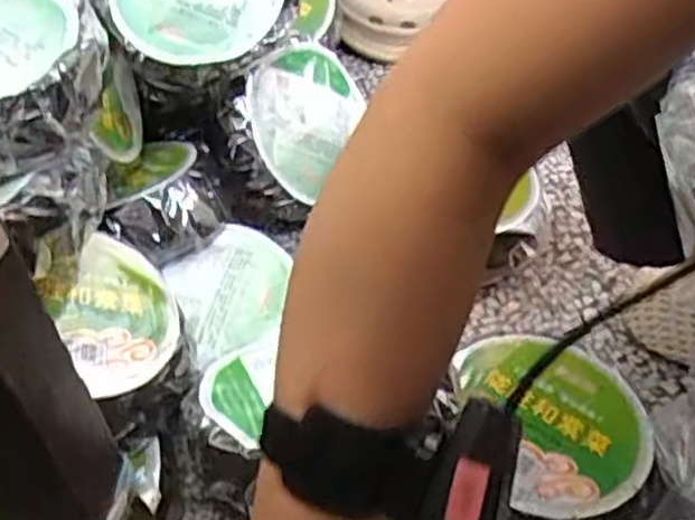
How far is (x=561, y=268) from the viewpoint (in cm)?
72.9

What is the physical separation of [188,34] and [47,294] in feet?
0.83

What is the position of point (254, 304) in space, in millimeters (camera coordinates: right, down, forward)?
(-74, 35, 613)

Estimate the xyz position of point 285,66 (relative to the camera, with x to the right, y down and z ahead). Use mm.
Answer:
(-57, -179, 714)

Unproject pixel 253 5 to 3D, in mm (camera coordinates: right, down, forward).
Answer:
(-78, -213, 637)

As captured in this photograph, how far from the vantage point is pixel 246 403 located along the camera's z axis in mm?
486

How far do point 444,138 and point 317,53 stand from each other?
0.48m

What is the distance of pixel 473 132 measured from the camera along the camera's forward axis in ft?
0.92

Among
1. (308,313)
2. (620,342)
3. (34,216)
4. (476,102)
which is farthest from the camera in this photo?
(620,342)

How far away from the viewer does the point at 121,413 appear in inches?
18.99

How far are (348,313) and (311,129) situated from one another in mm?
456

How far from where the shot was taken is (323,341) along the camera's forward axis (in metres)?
0.30

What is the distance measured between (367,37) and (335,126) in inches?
9.52

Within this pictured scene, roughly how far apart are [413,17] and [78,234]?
0.61 meters

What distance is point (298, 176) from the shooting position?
2.326 feet

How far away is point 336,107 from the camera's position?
2.488ft

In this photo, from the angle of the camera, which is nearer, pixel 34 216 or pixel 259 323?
pixel 34 216

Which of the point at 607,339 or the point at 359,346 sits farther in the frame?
the point at 607,339

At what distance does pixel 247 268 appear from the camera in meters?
0.64

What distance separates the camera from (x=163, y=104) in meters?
0.72

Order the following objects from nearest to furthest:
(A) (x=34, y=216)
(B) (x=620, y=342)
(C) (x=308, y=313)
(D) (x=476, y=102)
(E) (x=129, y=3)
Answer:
1. (D) (x=476, y=102)
2. (C) (x=308, y=313)
3. (A) (x=34, y=216)
4. (E) (x=129, y=3)
5. (B) (x=620, y=342)

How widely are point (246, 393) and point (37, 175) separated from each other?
18.8 centimetres

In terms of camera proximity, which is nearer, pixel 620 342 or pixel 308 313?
pixel 308 313
